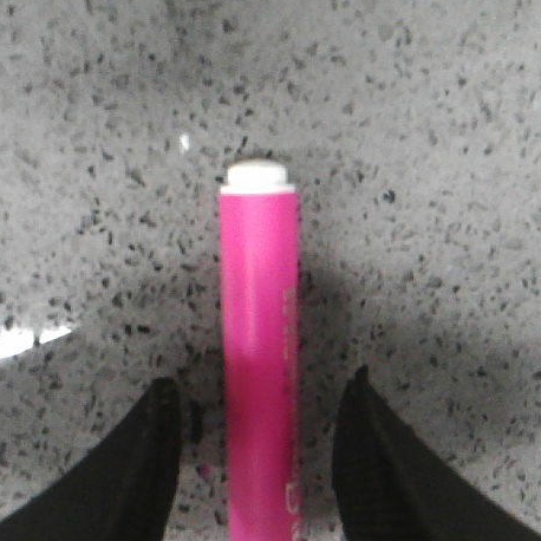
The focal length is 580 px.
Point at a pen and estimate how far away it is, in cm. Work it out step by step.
Position in the image: (260, 373)
Edge pixels: (224, 361), (296, 361)
Apparent size = 296 - 224 = 72 px
Real size ≈ 1.5 cm
Distance = focal length · real size / apparent size = 580 · 1.5 / 72 = 12.1 cm
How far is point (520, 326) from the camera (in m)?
0.134
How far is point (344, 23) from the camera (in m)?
0.122
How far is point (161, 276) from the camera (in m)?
0.123
